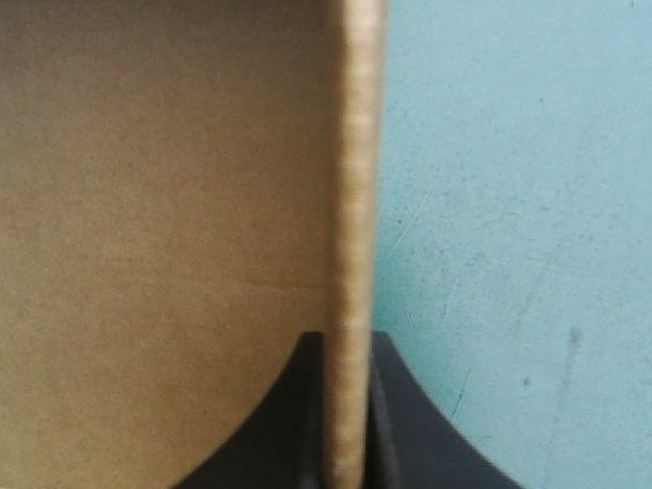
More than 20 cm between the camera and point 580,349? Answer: Yes.
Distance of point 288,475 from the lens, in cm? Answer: 7.3 cm, roughly.
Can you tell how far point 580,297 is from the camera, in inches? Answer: About 13.6 in.
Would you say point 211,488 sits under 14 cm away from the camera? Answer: Yes.
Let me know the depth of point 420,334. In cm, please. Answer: About 34.9 cm.
